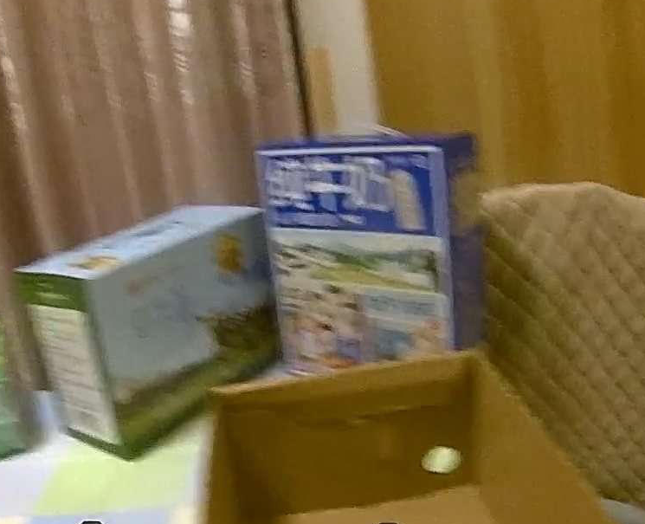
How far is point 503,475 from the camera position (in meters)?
0.461

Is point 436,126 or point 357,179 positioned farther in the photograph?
point 436,126

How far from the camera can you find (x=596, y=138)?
78.9 cm

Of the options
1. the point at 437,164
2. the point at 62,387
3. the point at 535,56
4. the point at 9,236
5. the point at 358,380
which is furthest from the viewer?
the point at 9,236

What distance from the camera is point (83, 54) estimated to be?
1.480 metres

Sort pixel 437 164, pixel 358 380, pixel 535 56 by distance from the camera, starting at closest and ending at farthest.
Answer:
pixel 358 380 < pixel 437 164 < pixel 535 56

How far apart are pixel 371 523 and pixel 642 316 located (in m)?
0.493

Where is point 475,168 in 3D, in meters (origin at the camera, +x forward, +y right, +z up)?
(0.666, 0.161, 0.101)

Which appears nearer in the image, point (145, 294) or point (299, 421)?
point (299, 421)

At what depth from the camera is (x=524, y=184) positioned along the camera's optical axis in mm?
793

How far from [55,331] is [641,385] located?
731 millimetres

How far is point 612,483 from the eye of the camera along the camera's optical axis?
31.87 inches

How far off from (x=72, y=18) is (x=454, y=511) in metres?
1.450

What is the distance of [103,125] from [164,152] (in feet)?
0.549

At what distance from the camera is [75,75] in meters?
1.507

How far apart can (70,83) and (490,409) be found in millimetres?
1407

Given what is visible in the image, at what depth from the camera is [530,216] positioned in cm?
76.0

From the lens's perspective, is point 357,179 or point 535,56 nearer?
point 357,179

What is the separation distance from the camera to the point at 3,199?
4.839ft

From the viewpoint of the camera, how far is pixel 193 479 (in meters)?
0.589

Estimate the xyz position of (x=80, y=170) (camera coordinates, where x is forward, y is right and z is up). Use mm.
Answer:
(1573, -608, 251)

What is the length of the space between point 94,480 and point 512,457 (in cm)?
40.9

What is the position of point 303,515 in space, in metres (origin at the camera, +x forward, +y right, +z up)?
(0.518, -0.013, -0.212)
